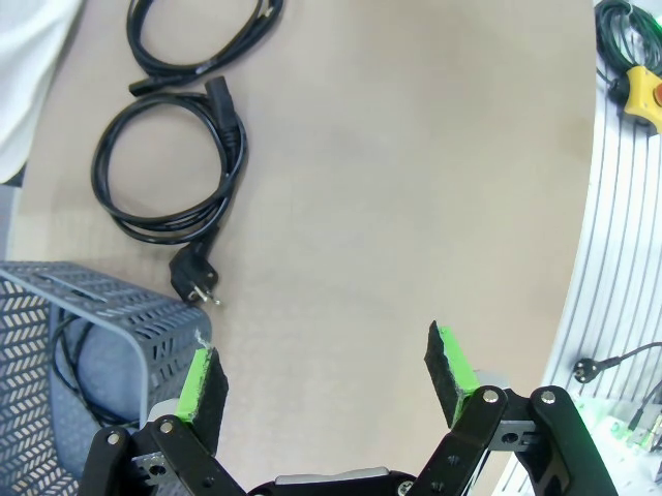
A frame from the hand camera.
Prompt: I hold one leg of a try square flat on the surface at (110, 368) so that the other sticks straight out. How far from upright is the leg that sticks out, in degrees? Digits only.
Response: 1

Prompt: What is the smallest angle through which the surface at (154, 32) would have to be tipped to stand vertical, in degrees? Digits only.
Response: 90

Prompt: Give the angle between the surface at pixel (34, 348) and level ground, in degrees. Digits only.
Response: 88

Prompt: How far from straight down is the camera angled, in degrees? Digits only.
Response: 5

